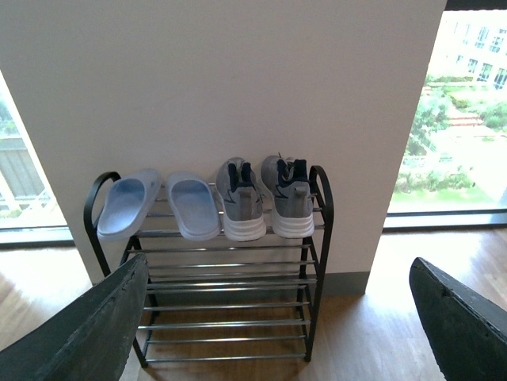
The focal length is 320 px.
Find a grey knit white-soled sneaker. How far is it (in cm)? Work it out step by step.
Position in the image: (243, 218)
Opposite edges: (222, 202), (258, 196)
Size in pixels = sqrt((258 - 222)^2 + (202 - 196)^2) = 36 px
Real size ≈ 6.6 cm
Distance = focal length * real size / size in pixels = 320 * 6.6 / 36 = 58.7 cm
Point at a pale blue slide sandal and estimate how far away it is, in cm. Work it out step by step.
Position in the image: (192, 214)
Opposite edges: (173, 212), (213, 198)
Size in pixels = sqrt((213 - 173)^2 + (212 - 198)^2) = 42 px
Real size ≈ 7.8 cm
Distance = focal length * real size / size in pixels = 320 * 7.8 / 42 = 59.4 cm
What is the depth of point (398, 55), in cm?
58.1
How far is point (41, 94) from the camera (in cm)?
59.3
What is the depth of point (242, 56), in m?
0.57
